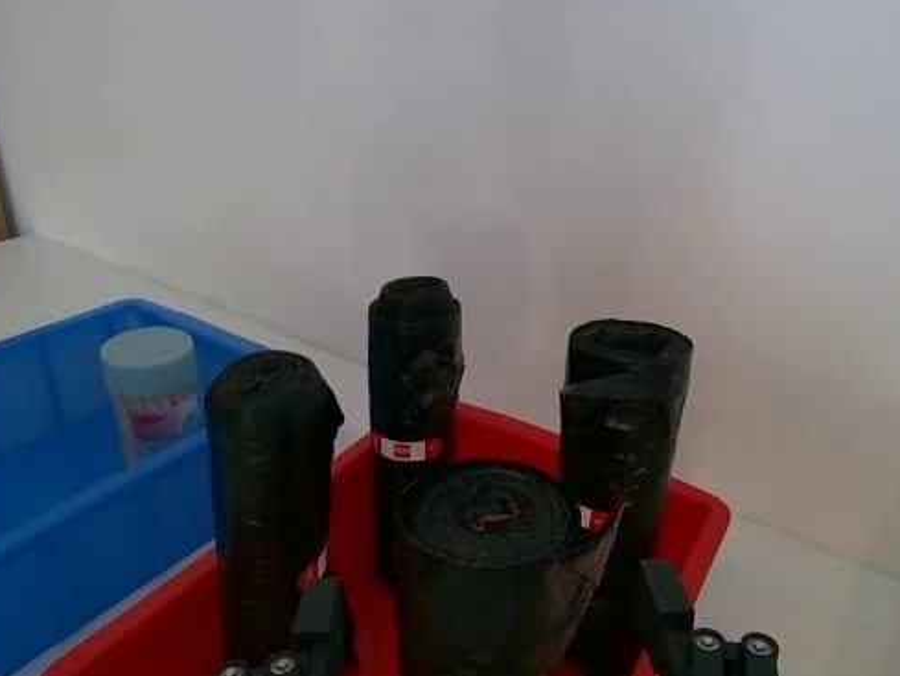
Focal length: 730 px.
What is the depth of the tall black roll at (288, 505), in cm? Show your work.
True size ~ 3.7 cm
Endpoints: (215, 511), (329, 502)
Size in pixels = sqrt((329 - 215)**2 + (511 - 502)**2) = 114 px
Distance = focal length * true size / size in pixels = 730 * 3.7 / 114 = 23.7 cm
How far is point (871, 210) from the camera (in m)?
0.349
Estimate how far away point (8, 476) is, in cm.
42.7
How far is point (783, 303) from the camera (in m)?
0.388
